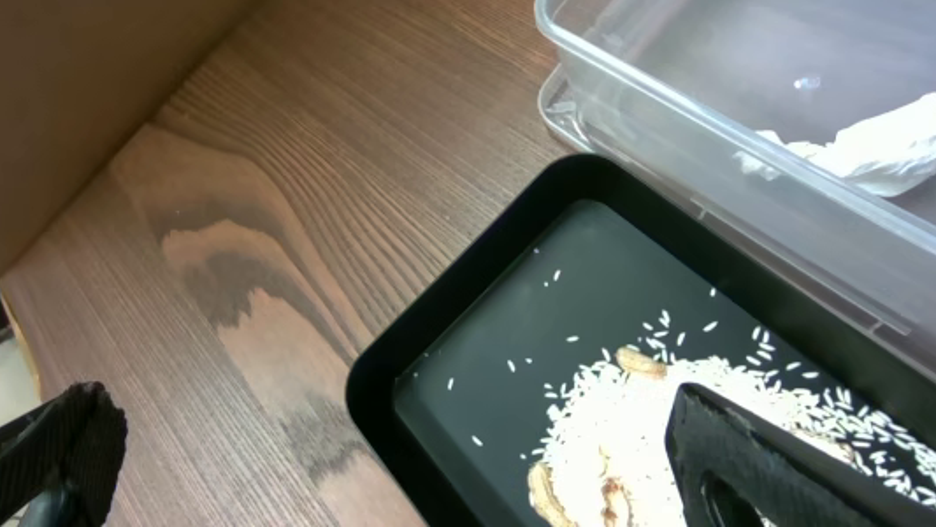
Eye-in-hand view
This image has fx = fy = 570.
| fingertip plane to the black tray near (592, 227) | 21.2 centimeters |
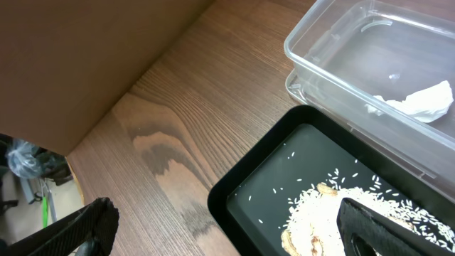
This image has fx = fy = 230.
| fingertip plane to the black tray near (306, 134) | 21.4 centimeters |
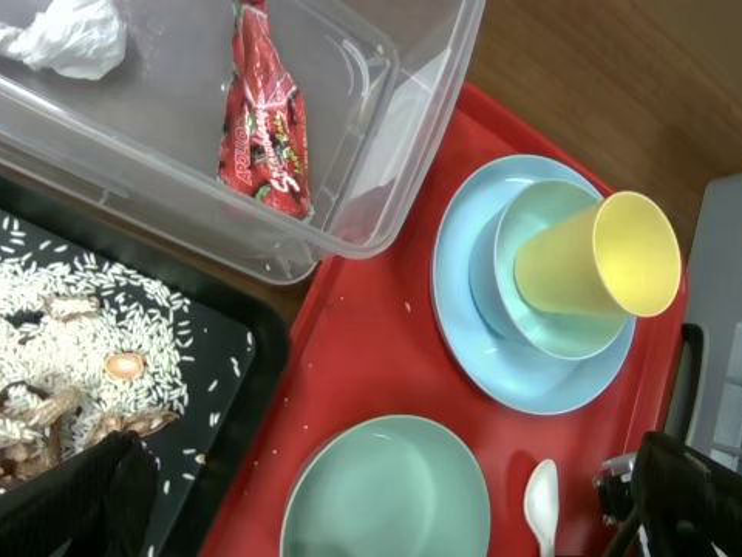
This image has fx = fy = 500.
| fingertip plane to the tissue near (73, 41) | 19.7 centimeters |
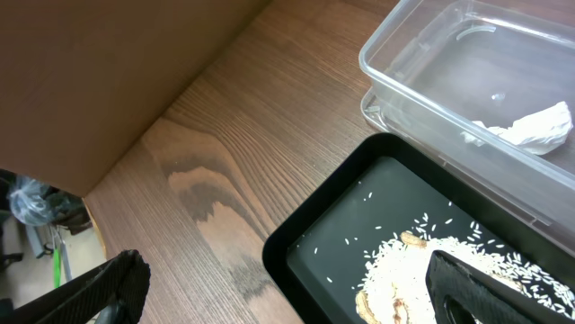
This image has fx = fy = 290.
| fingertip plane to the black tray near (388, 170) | 21.2 centimeters |
